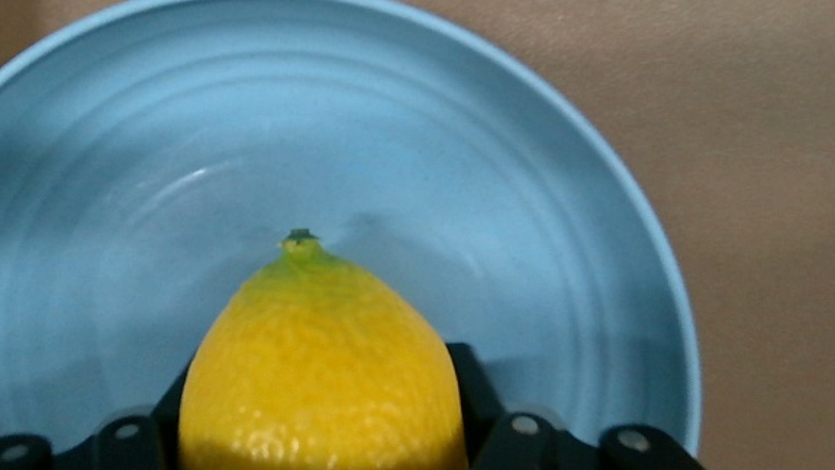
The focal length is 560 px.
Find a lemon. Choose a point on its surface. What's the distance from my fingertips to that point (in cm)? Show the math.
Where the fingertips would meet: pixel (337, 363), depth ≈ 16.4 cm
Lemon: pixel (321, 395), depth ≈ 9.3 cm
Forward = object depth - fingertip depth = 9.3 - 16.4 = -7.1 cm
Right of the fingertips ≈ 0.2 cm
Down from the fingertips ≈ -2.0 cm
Total distance = √(forward² + right² + down²) = √((-7.1)² + 0.2² + (-2.0)²) = 7.4 cm
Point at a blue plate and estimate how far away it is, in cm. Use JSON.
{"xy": [99, 196], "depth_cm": 13.6}
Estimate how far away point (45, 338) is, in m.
0.140
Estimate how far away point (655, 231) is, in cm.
11.7
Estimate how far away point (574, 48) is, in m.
0.139
